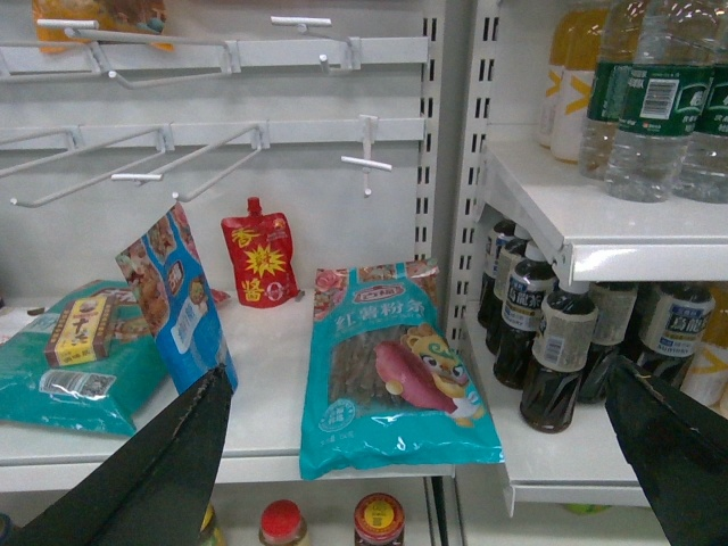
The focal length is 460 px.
Q: Side offset from my fingertips to the green label at (666, 96)? Reply in plain English.
A: From here, 241 millimeters to the right.
Q: how far do the fingers have to go forward to get to the green label at (666, 96)
Reply in plain English.
A: I'd say 337 millimeters.
Q: In camera terms, does the TCP go up or down to point at the green label at (666, 96)? Reply in plain English.
A: The gripper should go up.
